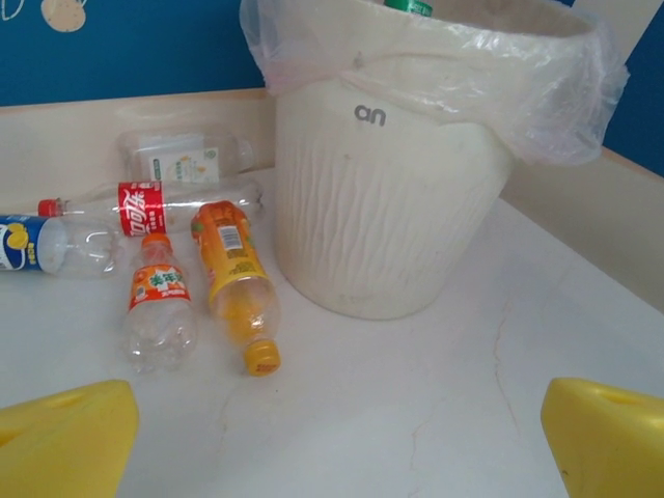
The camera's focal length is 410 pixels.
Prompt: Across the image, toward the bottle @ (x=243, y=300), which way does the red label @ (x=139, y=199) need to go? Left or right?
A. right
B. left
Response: A

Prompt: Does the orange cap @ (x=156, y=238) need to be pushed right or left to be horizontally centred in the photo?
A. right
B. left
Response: A

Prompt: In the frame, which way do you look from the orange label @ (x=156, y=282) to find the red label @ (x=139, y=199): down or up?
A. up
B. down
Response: A

